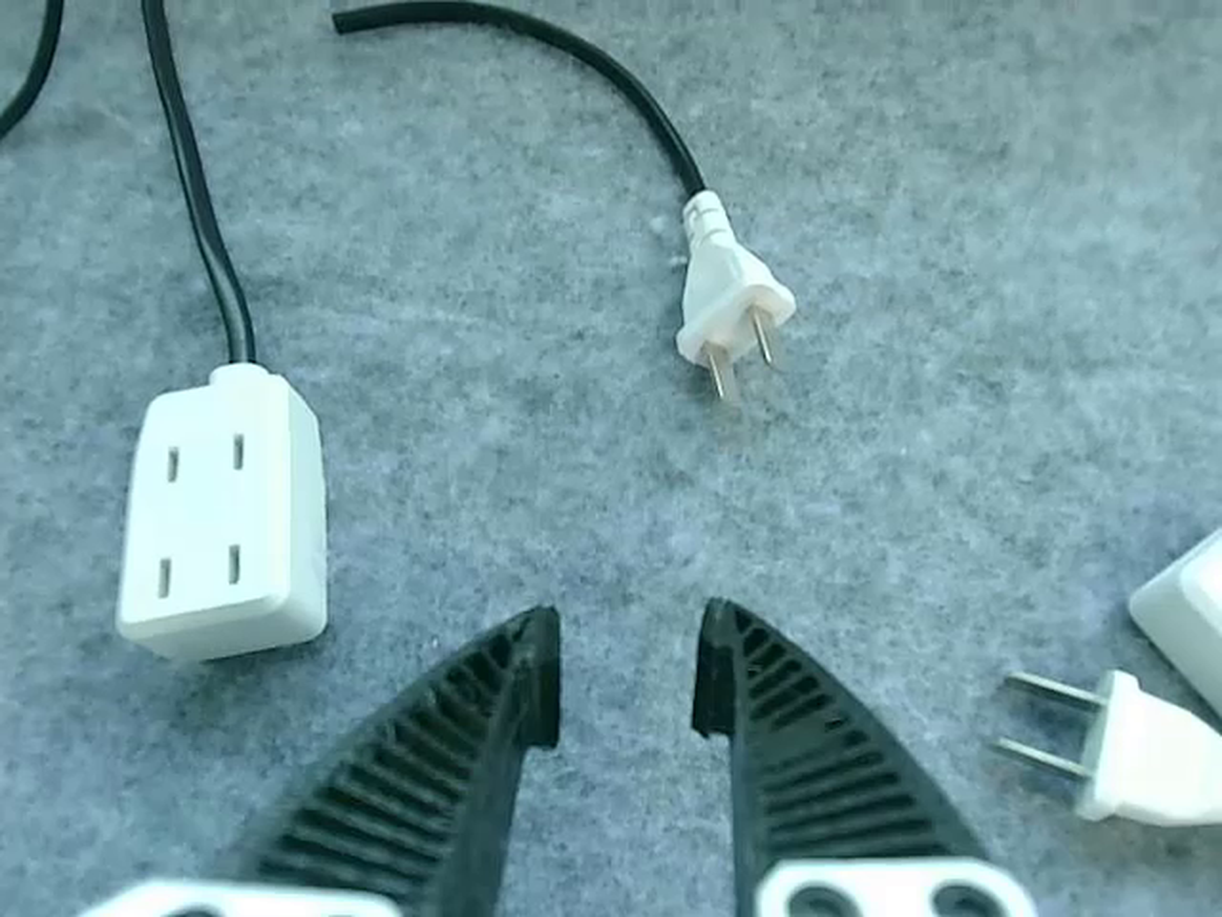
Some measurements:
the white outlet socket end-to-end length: 55 millimeters.
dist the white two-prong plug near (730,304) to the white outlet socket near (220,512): 102 millimeters.
